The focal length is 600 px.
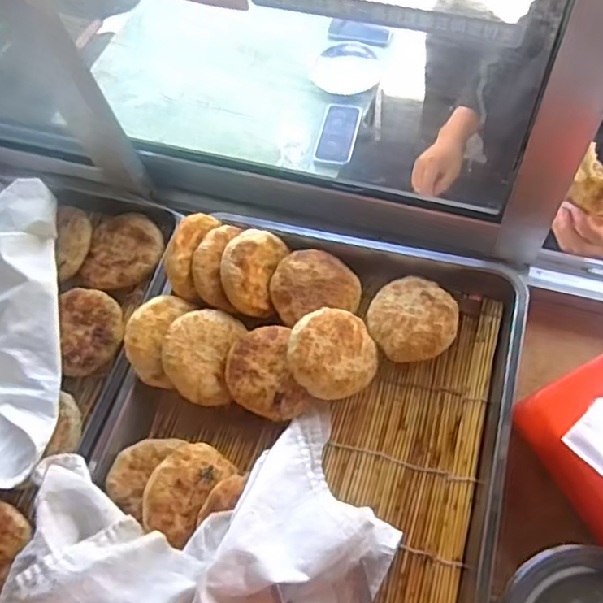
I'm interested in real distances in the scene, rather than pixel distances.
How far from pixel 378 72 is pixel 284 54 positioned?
0.736 feet

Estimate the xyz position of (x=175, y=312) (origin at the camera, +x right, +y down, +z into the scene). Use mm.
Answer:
(-128, 10, 633)

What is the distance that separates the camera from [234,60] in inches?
54.01

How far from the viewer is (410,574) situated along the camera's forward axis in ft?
1.823

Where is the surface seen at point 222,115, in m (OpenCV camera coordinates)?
(-0.168, -0.401, 1.297)

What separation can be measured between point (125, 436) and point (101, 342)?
0.365ft

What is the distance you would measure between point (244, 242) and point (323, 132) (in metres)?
0.645

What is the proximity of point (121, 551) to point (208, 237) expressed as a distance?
0.306m

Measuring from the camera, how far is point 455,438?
0.595 metres

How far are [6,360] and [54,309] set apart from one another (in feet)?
0.227

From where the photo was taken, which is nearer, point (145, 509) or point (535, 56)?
point (535, 56)

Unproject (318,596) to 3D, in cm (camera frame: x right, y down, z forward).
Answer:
(1.7, 25.9, 54.3)

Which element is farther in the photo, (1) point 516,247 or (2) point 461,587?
(1) point 516,247

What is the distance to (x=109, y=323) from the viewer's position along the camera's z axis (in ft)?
2.203

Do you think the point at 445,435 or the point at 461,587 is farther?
the point at 445,435

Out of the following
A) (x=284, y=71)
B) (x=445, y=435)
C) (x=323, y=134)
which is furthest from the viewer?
(x=284, y=71)

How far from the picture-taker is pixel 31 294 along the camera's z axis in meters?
0.661

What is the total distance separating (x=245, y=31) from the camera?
4.596 ft

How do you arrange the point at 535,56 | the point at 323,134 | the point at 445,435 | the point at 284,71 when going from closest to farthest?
the point at 535,56 < the point at 445,435 < the point at 323,134 < the point at 284,71

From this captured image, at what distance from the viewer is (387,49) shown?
1.308 m

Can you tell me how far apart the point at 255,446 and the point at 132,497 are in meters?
0.123

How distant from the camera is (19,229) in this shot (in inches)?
27.52

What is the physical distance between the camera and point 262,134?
49.17 inches
